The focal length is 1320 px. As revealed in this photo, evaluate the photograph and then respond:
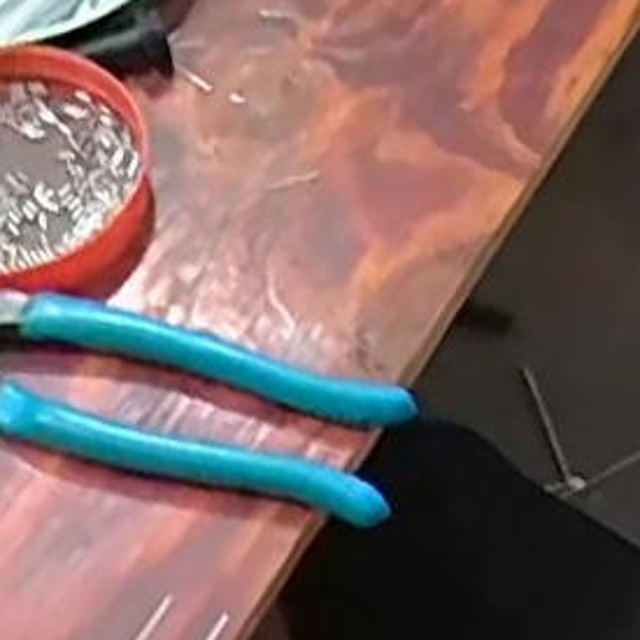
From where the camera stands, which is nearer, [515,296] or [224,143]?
[224,143]

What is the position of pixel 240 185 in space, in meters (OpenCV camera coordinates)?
(-0.024, -0.041, 0.396)

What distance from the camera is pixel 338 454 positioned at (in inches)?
13.56

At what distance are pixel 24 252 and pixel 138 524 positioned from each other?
0.091 meters

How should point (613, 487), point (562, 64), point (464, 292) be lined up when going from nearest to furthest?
1. point (464, 292)
2. point (562, 64)
3. point (613, 487)

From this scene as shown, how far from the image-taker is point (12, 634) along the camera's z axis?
0.313 meters

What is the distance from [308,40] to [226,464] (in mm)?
160

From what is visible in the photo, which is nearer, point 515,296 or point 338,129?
point 338,129

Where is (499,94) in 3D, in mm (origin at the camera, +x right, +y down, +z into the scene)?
(55, -70, 410)

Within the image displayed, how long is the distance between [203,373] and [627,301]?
0.973 meters

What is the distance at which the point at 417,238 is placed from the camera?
0.377 metres

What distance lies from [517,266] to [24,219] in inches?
36.09

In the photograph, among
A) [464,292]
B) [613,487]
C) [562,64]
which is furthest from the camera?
[613,487]

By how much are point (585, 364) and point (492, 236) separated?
35.71 inches

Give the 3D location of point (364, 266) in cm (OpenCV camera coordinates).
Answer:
(1.2, -1.5, 37.4)

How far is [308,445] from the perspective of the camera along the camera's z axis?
343 mm

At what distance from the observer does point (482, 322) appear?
1.256 metres

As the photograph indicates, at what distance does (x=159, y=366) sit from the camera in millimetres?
350

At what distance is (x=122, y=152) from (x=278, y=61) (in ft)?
0.209

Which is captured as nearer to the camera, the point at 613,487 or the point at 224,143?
the point at 224,143

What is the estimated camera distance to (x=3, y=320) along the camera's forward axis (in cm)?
34.9

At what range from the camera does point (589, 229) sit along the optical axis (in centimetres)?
128.5

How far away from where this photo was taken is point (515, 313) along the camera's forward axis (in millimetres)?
1258
